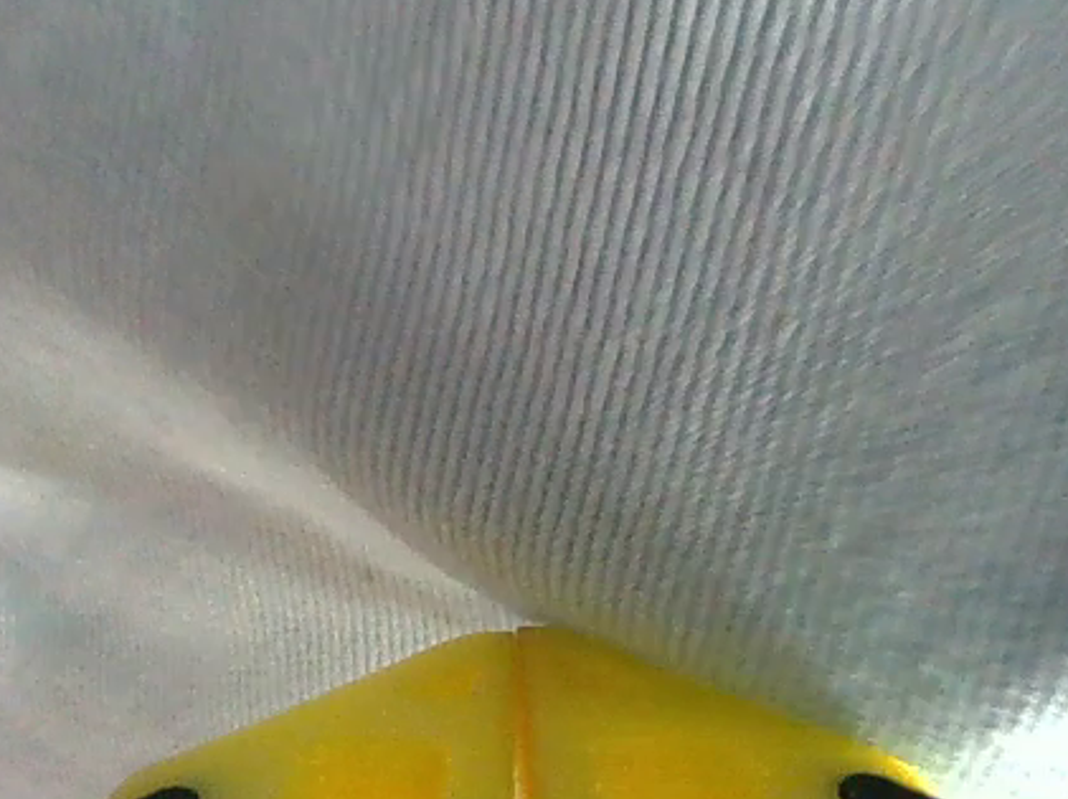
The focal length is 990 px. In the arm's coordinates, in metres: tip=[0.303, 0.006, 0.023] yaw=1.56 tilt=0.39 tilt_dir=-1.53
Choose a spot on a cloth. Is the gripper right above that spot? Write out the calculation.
Cloth: pixel (569, 138)
Where the gripper would land: (540, 631)
Offset right in the picture ≈ 0.002 m
Offset up in the picture ≈ 0.050 m
Picture right, in the arm's axes = (cos(yaw), sin(yaw)) = (cos(1.56), sin(1.56)) = (0.011, 1.000)
Picture up, in the arm's axes = (-sin(yaw), cos(yaw)) = (-1.000, 0.011)
Move = offset right × picture right + offset up × picture up = 0.002 × (0.011, 1.000) + 0.050 × (-1.000, 0.011) = (-0.050, 0.003) m
Goal = tip + move = (0.303, 0.006) + (-0.050, 0.003) = (0.253, 0.009) m
Length of the move = √((-0.050)² + 0.003²) = 0.050 m
Lined up (within 0.02 m)? 0.050 ≥ 0.02, so no
